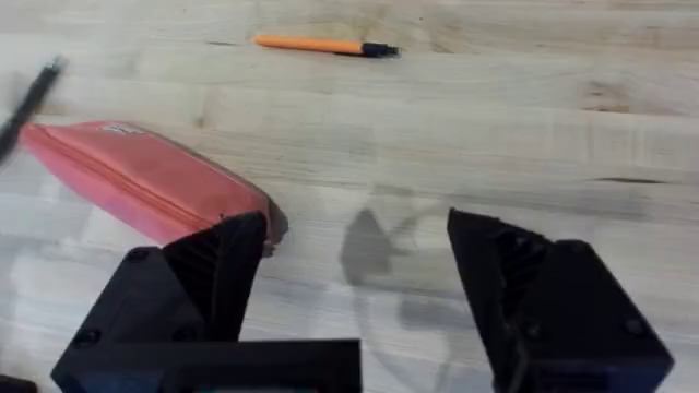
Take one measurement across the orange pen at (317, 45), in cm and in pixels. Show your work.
Real size ≈ 14.6 cm
Endpoints: (254, 40), (398, 52)
Apparent size = √((398 - 254)² + (52 - 40)²) = 144 px
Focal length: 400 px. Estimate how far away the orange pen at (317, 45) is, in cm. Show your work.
Depth = focal length · real size / apparent size = 400 · 14.6 / 144 = 40.6 cm
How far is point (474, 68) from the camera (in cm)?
36.9
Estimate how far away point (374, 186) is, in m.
0.378
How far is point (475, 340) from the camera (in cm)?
35.4
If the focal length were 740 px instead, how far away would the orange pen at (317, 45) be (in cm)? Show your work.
Depth = focal length · real size / apparent size = 740 · 14.6 / 144 = 75.0 cm
